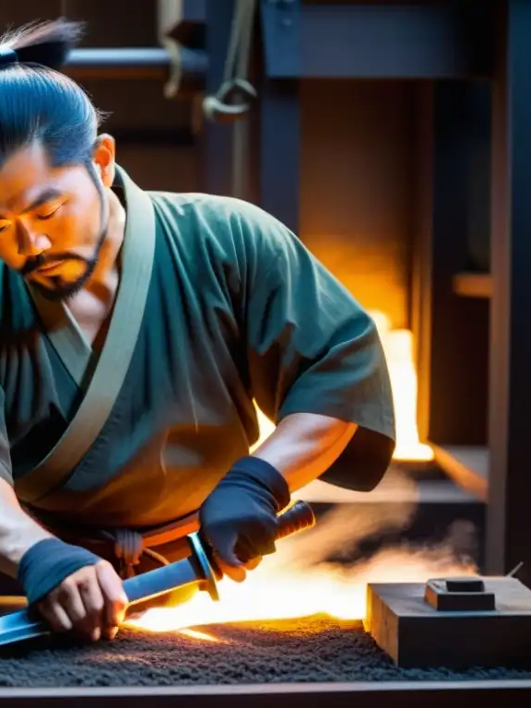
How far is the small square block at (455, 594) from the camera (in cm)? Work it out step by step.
Opposite edges: (423, 595), (494, 594)
True size ≈ 11.4 cm
Apparent size = √((494 - 423)² + (595 - 594)²) = 71 px
Focal length ≈ 1240 px
Depth = focal length × true size / apparent size = 1240 × 11.4 / 71 = 199.1 cm
